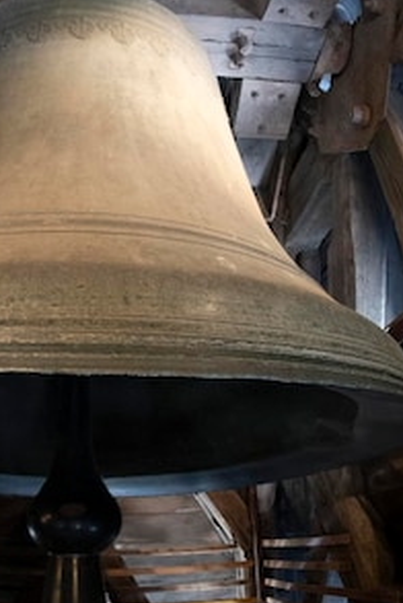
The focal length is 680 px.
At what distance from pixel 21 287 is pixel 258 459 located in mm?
1599

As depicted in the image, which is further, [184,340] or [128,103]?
[128,103]

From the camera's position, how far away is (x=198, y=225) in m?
1.69

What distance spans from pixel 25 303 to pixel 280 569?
3.76 meters

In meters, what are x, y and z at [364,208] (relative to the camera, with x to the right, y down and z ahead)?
(0.88, -0.51, 3.86)

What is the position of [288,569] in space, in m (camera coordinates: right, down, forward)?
(0.51, 1.60, 4.24)

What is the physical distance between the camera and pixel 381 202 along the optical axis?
3.92m

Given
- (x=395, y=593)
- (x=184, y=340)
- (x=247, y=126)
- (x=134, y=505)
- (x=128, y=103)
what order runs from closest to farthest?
(x=184, y=340), (x=128, y=103), (x=395, y=593), (x=247, y=126), (x=134, y=505)

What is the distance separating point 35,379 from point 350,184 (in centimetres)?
216

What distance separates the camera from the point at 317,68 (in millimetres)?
3648

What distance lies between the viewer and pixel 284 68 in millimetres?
3682

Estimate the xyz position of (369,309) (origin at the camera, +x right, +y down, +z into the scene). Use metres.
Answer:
(0.85, 0.04, 3.67)

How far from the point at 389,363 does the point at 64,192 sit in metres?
0.86

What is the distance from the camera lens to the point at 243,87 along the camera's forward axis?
3.78 meters

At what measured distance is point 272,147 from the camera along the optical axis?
15.9 feet

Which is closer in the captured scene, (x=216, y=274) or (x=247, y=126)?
(x=216, y=274)

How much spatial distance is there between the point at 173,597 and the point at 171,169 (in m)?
4.70

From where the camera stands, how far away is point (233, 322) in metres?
1.27

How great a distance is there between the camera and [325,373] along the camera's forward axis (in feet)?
4.56

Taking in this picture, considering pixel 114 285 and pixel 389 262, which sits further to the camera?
pixel 389 262

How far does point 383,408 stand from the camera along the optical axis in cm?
199

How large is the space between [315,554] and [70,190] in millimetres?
2960

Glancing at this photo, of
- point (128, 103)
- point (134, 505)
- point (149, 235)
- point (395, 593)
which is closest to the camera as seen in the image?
point (149, 235)
